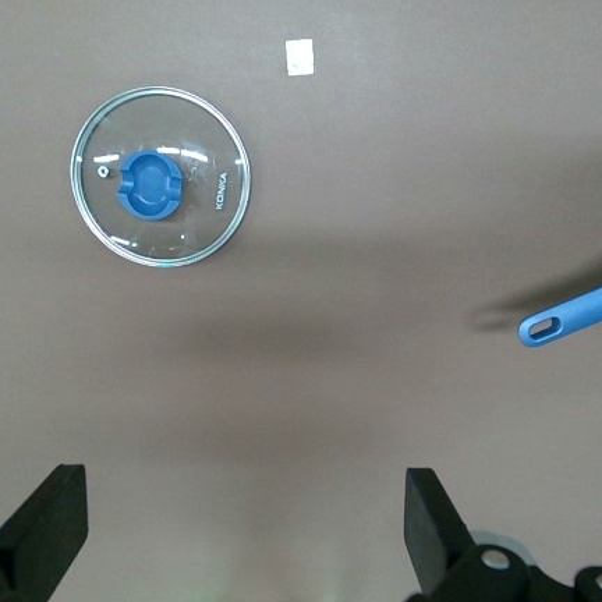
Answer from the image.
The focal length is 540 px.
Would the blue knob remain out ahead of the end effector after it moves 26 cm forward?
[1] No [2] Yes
[2] Yes
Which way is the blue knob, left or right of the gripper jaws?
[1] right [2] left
[2] left
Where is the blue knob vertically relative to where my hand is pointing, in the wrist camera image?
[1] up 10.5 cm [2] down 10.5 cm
[1] up 10.5 cm
